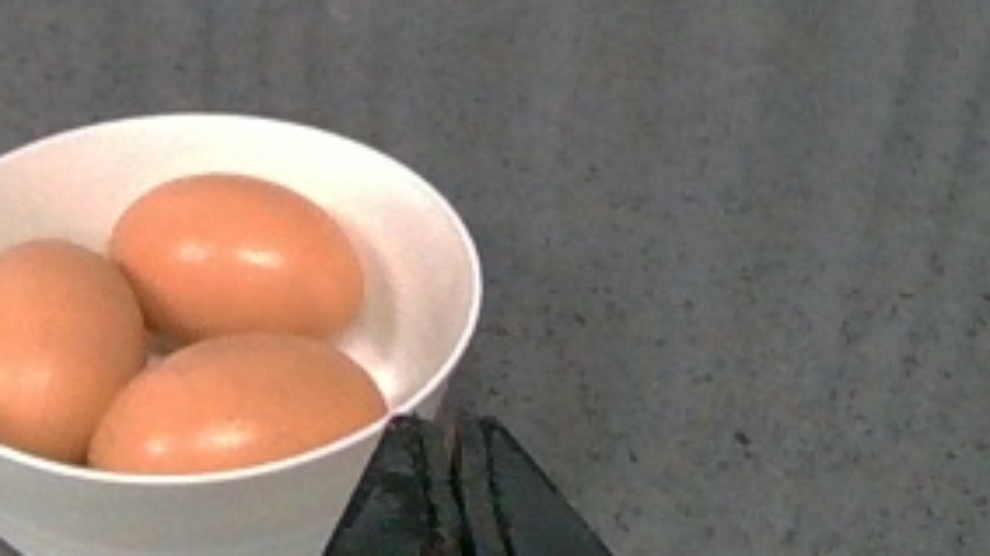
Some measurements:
**Question:** What is the real-world size of the egg at (236, 403) at its longest?
**Answer:** Roughly 5.1cm

**Question:** What is the true 3D distance from the egg at (236, 403) to the bowl at (243, 529)?
**Answer:** Roughly 2.2cm

